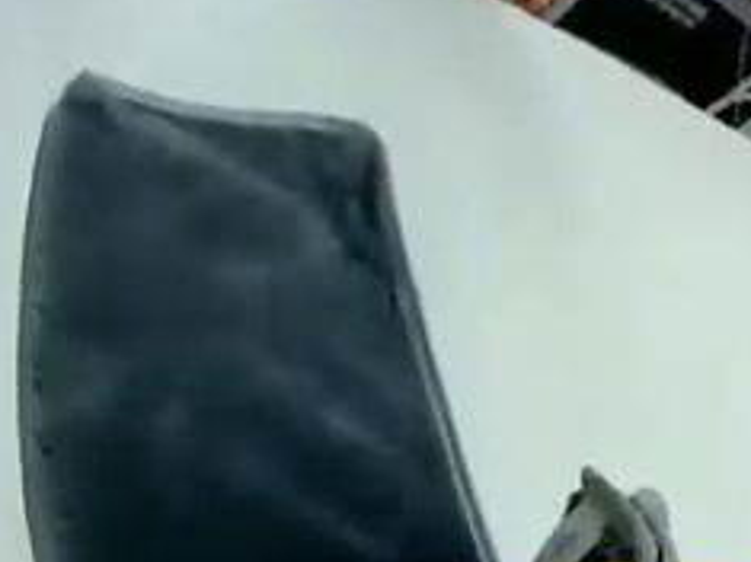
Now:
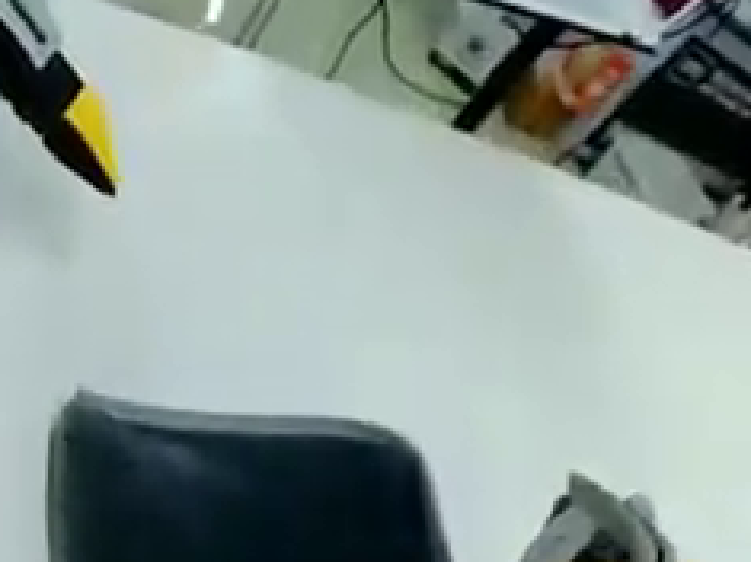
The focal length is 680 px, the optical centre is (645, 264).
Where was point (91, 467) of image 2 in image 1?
[86, 141]
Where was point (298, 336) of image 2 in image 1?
[276, 77]
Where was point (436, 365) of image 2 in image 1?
[396, 118]
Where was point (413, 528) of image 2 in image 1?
[372, 208]
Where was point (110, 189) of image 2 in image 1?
out of view
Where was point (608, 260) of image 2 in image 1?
[554, 78]
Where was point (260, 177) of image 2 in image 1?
out of view
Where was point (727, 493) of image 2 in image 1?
[666, 281]
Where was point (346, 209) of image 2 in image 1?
out of view
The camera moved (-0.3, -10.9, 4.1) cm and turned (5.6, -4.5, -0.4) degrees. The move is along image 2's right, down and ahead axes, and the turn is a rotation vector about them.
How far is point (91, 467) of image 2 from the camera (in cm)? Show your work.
In image 1: (86, 141)
Lens distortion: too large to triangulate
Estimated depth ≈ 17.5 cm
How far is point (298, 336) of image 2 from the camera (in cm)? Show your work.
In image 1: (276, 77)
Lens distortion: too large to triangulate
Estimated depth ≈ 31.0 cm
